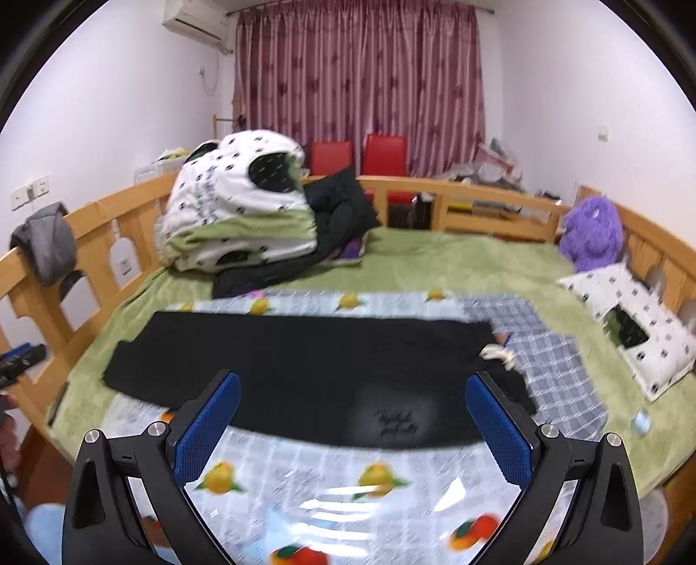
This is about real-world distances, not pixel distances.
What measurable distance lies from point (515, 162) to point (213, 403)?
2.495 m

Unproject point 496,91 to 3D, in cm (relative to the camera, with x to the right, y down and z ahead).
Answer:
(138.0, -196.7, 172.3)

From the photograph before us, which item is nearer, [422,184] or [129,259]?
[129,259]

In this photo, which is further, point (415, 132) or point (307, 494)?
point (415, 132)

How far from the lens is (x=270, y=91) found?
1880mm

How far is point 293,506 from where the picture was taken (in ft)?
0.953

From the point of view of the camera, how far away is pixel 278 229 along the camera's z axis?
30.25 inches

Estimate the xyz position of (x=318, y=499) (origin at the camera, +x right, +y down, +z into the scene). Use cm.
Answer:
(-4.9, 29.3, 30.4)

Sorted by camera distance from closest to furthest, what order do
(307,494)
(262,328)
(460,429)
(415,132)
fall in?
(307,494) → (460,429) → (262,328) → (415,132)

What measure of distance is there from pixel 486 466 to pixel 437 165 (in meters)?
2.477

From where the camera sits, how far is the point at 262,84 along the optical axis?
6.045ft

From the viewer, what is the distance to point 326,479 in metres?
0.333

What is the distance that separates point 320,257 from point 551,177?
1.681 meters

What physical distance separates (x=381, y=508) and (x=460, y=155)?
8.709 ft

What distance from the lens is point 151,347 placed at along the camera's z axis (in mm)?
528

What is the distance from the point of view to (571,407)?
38.5 centimetres

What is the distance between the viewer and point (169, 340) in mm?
567

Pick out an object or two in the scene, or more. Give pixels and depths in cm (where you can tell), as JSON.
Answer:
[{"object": "drawstring", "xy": [500, 353], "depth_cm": 50.1}, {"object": "purple plush toy", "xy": [592, 230]}, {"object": "checked cloth", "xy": [548, 352], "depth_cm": 51.3}, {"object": "pillow", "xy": [631, 322]}]
